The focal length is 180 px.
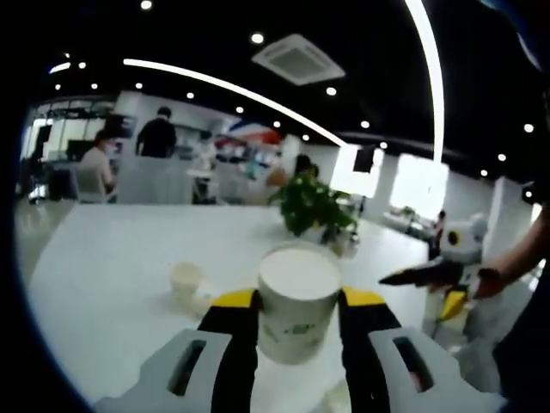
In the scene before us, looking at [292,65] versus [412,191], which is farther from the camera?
[412,191]

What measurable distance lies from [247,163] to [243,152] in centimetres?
51.0

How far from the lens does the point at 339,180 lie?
18.689 feet

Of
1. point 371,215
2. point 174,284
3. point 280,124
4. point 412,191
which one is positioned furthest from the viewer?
point 280,124

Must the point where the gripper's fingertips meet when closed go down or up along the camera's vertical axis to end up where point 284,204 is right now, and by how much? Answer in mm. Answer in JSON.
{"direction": "up", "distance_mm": 81}

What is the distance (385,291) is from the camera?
532 mm

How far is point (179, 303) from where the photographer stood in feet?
0.912

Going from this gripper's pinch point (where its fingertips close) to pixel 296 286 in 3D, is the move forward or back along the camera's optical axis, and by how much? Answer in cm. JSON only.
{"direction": "back", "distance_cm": 3.3}

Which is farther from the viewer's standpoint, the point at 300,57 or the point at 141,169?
the point at 300,57

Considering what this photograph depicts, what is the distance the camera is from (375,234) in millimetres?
1356

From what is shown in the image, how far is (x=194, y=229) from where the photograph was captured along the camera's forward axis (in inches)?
26.47

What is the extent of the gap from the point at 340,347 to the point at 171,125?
259.0 centimetres

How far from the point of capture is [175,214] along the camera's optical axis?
0.763 meters

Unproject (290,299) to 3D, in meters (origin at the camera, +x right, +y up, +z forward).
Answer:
(-0.002, -0.044, 0.085)

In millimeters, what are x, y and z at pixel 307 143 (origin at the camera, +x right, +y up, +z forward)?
(452, 2477, 6326)

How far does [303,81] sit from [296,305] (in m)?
2.870

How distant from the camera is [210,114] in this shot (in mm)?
4146

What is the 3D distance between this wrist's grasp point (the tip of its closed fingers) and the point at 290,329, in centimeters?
3.7

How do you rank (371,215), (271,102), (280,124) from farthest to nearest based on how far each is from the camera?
(280,124) → (371,215) → (271,102)

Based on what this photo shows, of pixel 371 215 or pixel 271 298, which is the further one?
pixel 371 215

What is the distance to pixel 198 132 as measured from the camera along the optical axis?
4.036 metres

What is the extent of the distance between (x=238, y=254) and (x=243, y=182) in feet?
8.191

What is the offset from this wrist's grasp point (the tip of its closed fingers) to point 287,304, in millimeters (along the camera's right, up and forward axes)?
(-1, 3, -38)

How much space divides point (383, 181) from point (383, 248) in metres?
4.551

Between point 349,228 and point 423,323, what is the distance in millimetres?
490

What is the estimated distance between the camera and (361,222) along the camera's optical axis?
1.733 metres

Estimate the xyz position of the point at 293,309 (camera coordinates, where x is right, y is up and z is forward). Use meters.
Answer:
(-0.001, -0.051, 0.087)
